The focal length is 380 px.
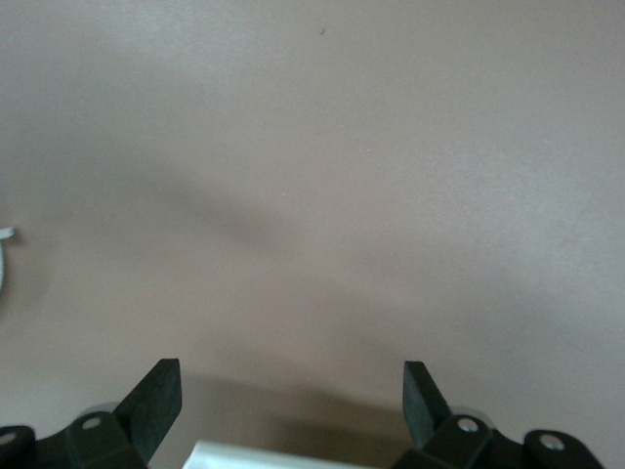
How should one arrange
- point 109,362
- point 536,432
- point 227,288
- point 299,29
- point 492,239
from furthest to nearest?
point 109,362 → point 227,288 → point 492,239 → point 299,29 → point 536,432

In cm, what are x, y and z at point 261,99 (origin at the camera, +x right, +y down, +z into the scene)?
(-4.1, -10.6, 28.7)

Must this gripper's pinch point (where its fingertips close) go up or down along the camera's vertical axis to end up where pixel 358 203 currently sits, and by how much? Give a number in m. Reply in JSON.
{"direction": "up", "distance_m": 0.090}

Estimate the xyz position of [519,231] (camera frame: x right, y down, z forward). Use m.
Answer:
(0.162, -0.006, 0.300)

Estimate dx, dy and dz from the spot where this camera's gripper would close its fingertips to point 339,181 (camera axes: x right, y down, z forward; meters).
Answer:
(0.029, -0.107, 0.134)

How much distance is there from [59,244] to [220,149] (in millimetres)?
165

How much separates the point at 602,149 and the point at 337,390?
28.9 cm

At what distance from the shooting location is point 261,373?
34.1cm

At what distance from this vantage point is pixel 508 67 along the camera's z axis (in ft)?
0.90

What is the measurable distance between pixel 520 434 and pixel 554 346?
0.296 feet

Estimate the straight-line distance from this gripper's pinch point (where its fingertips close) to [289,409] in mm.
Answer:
208

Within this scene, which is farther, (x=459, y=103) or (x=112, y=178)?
(x=112, y=178)

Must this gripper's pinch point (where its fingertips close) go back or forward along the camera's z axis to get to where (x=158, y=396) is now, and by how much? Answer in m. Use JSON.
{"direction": "back", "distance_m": 0.035}

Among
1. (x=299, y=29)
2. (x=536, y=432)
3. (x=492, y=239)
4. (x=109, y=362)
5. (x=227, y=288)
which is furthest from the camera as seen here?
(x=109, y=362)

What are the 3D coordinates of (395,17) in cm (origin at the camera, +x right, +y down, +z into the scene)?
(5.7, -15.9, 27.0)

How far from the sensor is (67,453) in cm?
9.7

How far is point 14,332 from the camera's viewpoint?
34.3 cm

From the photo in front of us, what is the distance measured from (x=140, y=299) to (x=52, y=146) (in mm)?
144

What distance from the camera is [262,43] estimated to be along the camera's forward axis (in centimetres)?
27.8

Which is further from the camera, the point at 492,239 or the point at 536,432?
the point at 492,239

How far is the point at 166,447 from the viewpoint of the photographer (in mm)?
365

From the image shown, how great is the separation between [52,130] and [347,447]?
375 millimetres

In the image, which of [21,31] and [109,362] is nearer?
[21,31]

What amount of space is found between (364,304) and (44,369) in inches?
11.98

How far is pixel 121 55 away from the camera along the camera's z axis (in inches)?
11.21

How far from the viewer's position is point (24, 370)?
352mm

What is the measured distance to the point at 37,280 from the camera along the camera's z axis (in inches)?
13.01
